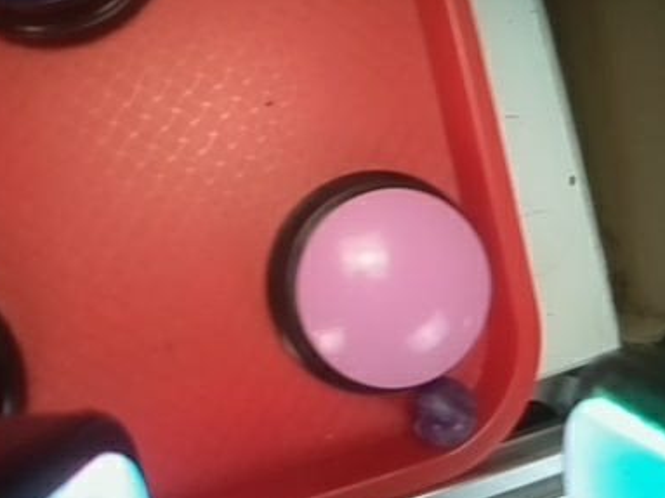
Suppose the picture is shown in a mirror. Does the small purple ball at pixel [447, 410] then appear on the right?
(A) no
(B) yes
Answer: (A)
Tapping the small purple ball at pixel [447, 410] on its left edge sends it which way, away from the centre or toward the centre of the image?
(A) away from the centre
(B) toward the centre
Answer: (A)
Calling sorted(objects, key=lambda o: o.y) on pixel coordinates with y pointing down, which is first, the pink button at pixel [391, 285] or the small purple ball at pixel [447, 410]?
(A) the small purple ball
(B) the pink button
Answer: (B)
